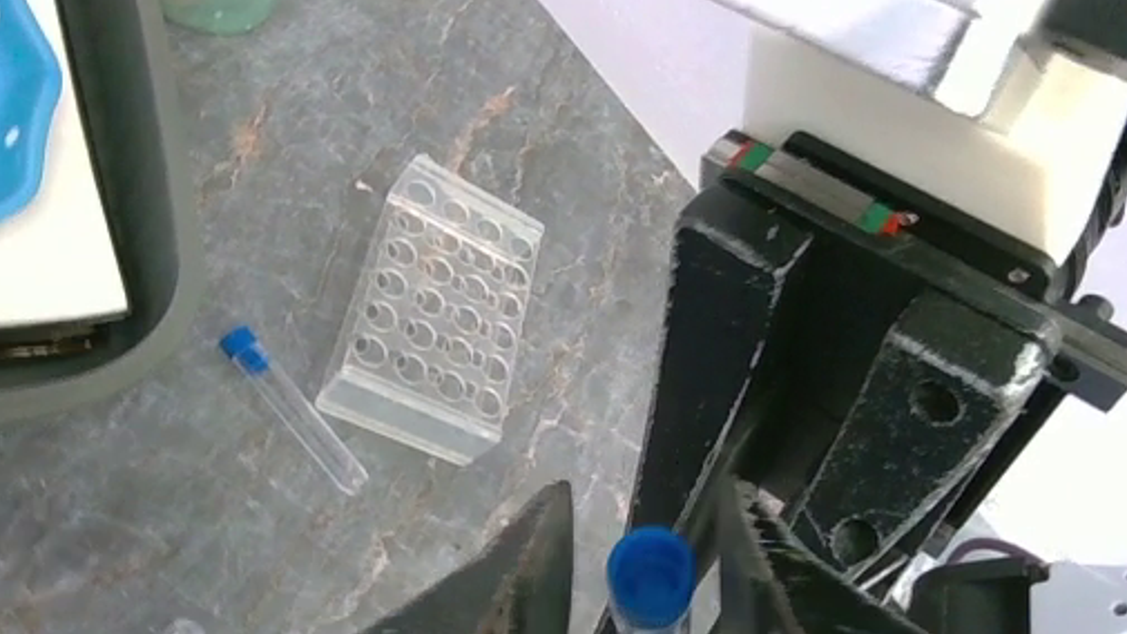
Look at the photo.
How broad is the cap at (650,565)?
~1.2 cm
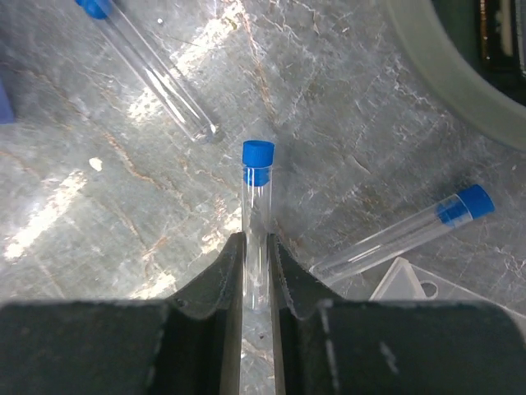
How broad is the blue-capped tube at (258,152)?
~1.4 cm
